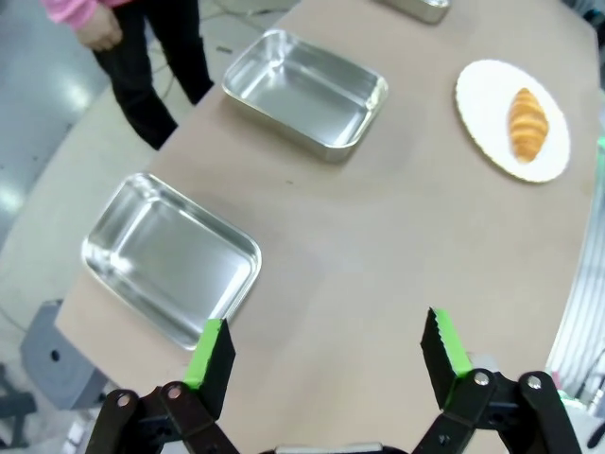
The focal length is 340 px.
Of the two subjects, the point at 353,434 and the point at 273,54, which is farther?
the point at 273,54

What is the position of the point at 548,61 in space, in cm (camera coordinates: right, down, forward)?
(49.5, -34.4, 49.9)

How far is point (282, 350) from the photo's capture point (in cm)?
35.8

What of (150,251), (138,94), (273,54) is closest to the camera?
(150,251)

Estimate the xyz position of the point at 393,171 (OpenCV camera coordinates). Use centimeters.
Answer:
(11.5, -7.6, 41.8)

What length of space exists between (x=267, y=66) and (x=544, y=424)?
1.575ft

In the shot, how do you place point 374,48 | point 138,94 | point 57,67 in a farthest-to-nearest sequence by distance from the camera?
point 57,67
point 138,94
point 374,48

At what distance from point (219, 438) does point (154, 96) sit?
4.042ft

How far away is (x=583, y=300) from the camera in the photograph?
530 millimetres

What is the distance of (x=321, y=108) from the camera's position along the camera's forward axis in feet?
1.434

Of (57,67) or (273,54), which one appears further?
(57,67)

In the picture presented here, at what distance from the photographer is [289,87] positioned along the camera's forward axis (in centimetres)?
44.3

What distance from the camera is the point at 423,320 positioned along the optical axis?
37.3cm

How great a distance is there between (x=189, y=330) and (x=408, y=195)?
0.305m

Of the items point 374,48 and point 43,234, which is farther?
point 43,234

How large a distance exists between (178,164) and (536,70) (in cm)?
64.1

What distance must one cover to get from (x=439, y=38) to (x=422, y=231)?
350 mm

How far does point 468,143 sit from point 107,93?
173.2 cm

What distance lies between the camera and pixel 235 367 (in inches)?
13.83

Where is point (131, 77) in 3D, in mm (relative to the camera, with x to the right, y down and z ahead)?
(-515, -468, 875)

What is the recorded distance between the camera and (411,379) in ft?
1.165

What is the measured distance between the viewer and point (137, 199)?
373 millimetres

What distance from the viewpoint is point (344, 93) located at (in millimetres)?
440
